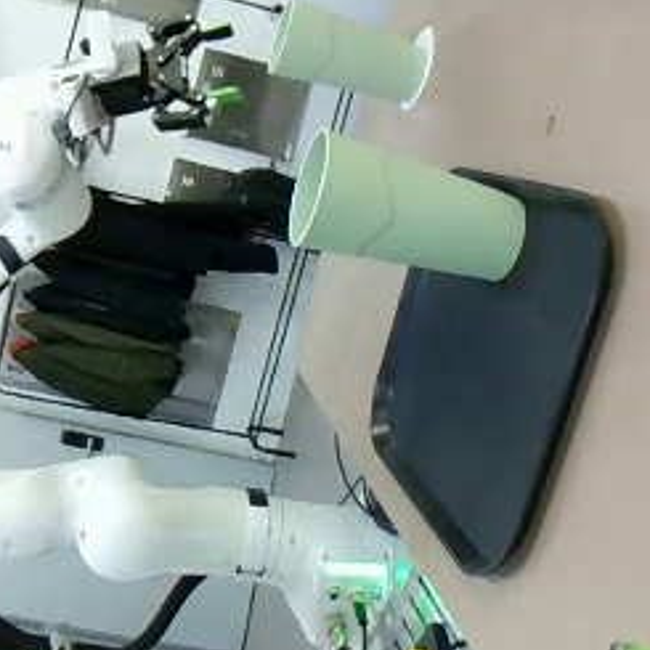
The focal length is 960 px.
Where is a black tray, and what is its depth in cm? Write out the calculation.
Position in the image: (481, 375)
Endpoints: (430, 526), (542, 186)
Apparent size = √((542 − 430)² + (526 − 186)²) = 358 px
Real size ≈ 26.5 cm
Depth = focal length × real size ÷ apparent size = 960 × 26.5 ÷ 358 = 71.1 cm
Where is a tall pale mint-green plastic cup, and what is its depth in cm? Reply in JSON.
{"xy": [375, 202], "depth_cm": 63.5}
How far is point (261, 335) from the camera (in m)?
4.625
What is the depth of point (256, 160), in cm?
435.8
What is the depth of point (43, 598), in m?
4.638
